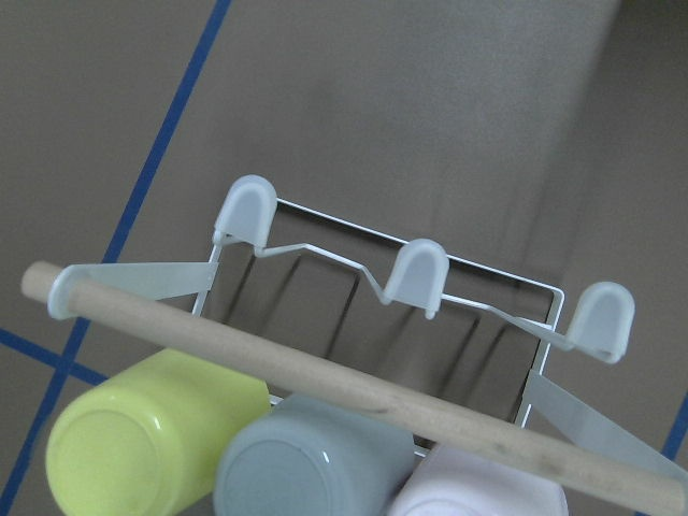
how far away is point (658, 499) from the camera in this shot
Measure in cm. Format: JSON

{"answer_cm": 15.5}

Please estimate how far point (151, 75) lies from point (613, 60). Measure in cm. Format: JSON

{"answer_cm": 31.9}

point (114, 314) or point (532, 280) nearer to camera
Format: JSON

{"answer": "point (114, 314)"}

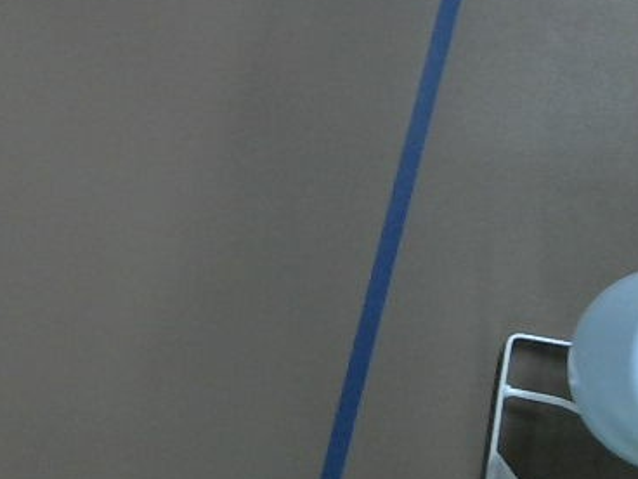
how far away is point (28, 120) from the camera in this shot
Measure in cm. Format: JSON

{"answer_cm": 42.9}

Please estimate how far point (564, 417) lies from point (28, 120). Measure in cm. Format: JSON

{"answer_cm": 31.0}

